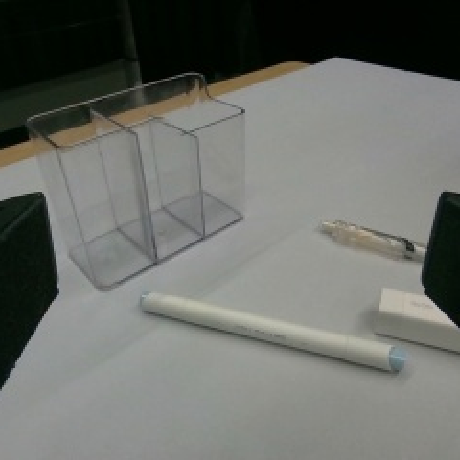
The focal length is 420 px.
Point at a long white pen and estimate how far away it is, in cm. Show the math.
Location: (273, 332)
Edges: (140, 297), (403, 361)
Size in pixels = √((403 - 140)² + (361 - 297)²) = 271 px
Physical size ≈ 14.6 cm
Distance from the camera = focal length × physical size / size in pixels = 420 × 14.6 / 271 = 22.6 cm
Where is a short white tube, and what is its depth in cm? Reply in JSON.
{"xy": [424, 321], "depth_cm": 21.1}
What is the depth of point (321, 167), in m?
0.390
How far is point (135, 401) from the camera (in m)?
0.205
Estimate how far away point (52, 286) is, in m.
0.091
